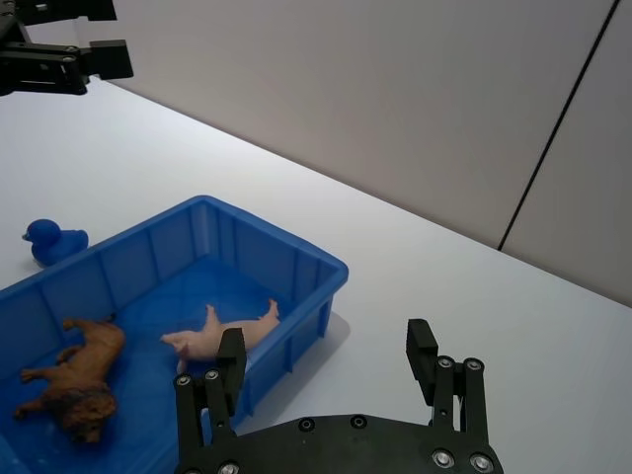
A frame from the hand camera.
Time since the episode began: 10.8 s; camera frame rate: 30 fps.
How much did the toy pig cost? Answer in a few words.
Can't tell from the photo.
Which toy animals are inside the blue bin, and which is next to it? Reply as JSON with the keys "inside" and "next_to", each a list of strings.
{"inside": ["lion", "pig"], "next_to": ["duck"]}
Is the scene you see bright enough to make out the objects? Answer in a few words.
Yes, it's bright enough.
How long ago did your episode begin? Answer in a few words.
10.8 s ago
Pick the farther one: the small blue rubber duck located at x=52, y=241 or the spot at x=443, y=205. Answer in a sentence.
Of the small blue rubber duck located at x=52, y=241 and the spot at x=443, y=205, the camera is farther from the spot at x=443, y=205.
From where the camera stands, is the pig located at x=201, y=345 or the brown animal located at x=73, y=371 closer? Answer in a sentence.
In the comparison between the pig located at x=201, y=345 and the brown animal located at x=73, y=371, the closer to the camera is the brown animal.
